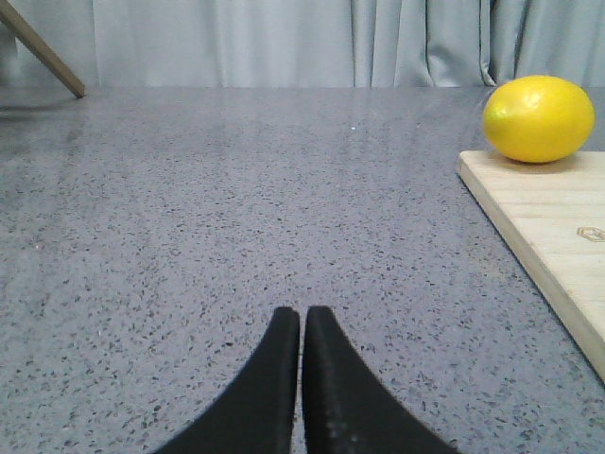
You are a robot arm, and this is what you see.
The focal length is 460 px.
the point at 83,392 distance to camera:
0.195 meters.
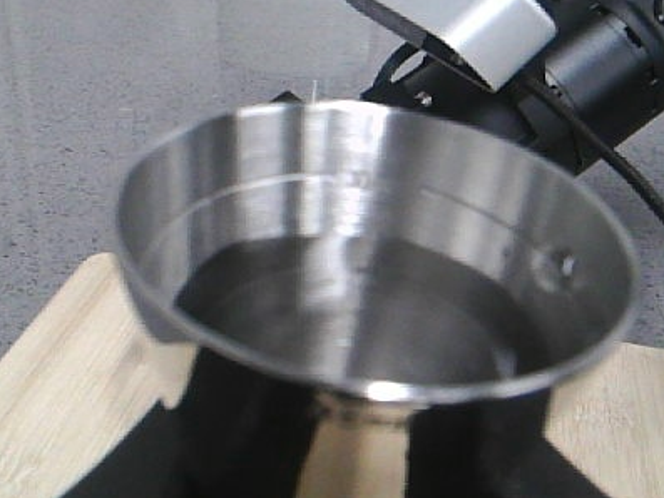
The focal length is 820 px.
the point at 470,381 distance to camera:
0.102 meters.
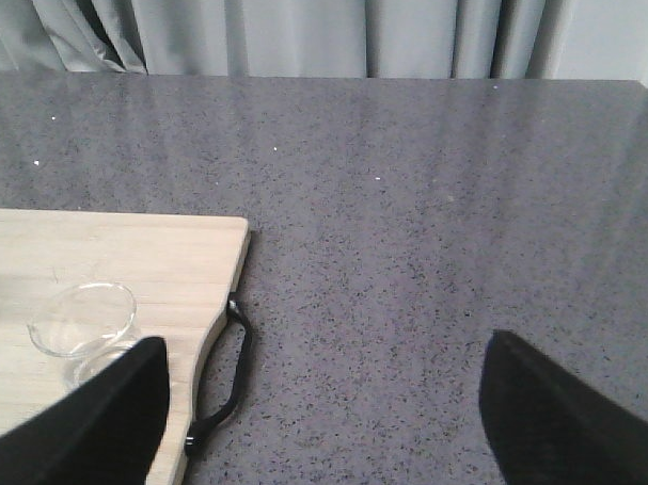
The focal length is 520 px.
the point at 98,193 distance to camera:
0.487 meters.
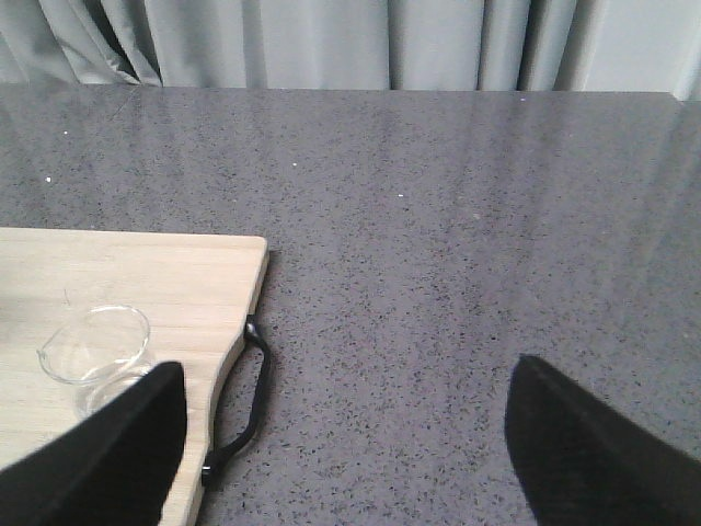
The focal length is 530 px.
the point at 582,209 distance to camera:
0.481 meters.
